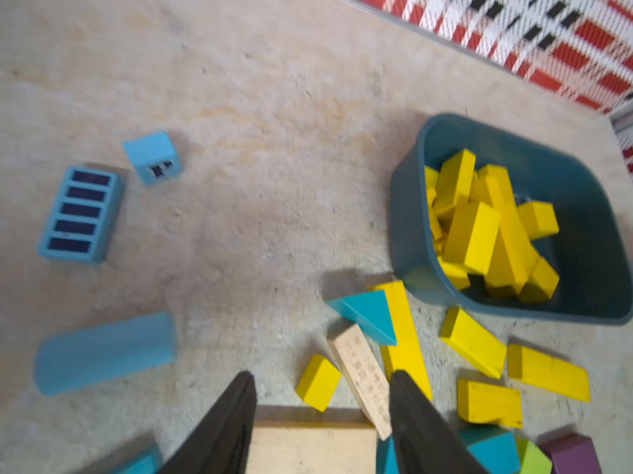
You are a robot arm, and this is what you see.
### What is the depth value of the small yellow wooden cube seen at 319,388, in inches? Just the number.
7.3

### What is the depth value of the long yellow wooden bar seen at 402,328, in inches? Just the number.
8.7

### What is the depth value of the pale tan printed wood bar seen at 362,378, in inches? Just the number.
7.9

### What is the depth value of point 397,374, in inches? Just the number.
3.6

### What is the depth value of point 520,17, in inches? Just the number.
15.8

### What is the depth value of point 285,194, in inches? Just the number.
9.4

